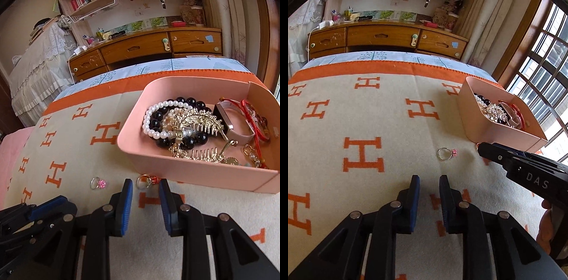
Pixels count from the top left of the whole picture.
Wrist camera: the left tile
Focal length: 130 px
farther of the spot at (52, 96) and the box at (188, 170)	The spot at (52, 96)
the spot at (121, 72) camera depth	36.7 centimeters
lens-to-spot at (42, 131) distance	29.8 centimeters
